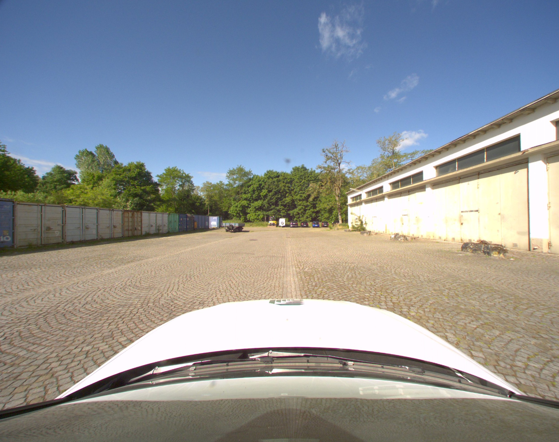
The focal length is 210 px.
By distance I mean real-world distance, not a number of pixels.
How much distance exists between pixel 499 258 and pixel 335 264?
577 cm

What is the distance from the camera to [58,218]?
1324 cm

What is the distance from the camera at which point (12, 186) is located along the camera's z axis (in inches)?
973

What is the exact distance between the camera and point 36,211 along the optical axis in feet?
39.6

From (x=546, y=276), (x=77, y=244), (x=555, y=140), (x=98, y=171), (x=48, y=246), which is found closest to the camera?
(x=546, y=276)

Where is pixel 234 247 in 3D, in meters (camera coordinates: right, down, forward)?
(-2.92, 1.64, 12.45)

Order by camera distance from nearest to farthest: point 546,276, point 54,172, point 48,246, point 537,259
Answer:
point 546,276, point 537,259, point 48,246, point 54,172

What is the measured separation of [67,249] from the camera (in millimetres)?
11394

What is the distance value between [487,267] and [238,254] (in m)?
8.86

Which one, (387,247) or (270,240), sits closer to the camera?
(387,247)

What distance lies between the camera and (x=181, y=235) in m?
24.5

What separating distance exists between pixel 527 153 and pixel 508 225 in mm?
3034

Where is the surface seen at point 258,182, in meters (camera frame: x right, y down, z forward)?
(-7.29, -10.78, 61.91)

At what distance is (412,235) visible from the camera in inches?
642

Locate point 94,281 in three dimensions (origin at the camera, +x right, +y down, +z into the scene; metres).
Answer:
(-5.04, 1.62, 5.58)

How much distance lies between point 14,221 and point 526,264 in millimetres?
22157

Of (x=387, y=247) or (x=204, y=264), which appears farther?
(x=387, y=247)

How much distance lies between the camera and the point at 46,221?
41.2 ft

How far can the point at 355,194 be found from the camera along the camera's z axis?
2889 centimetres

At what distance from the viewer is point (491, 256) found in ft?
24.5

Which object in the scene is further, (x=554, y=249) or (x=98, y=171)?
(x=98, y=171)

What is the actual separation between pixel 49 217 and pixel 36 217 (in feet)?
2.28

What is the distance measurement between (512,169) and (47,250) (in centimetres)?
2253
